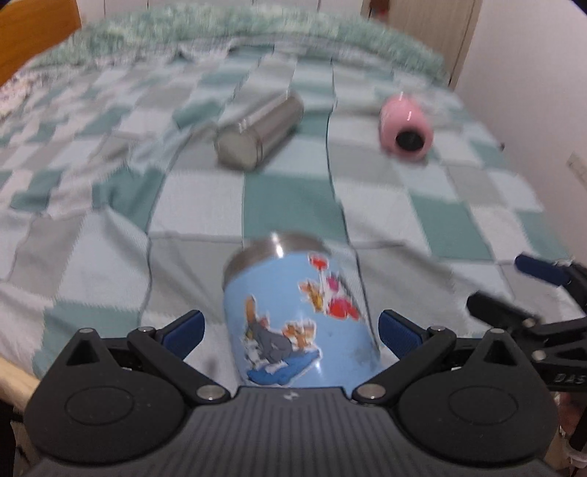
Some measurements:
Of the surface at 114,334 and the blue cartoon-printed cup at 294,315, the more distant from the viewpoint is the surface at 114,334.
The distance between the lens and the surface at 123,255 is 21 cm.
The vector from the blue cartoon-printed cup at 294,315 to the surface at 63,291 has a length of 22 cm.
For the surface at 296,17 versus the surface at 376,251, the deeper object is the surface at 296,17.
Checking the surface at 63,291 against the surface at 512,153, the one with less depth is the surface at 63,291.
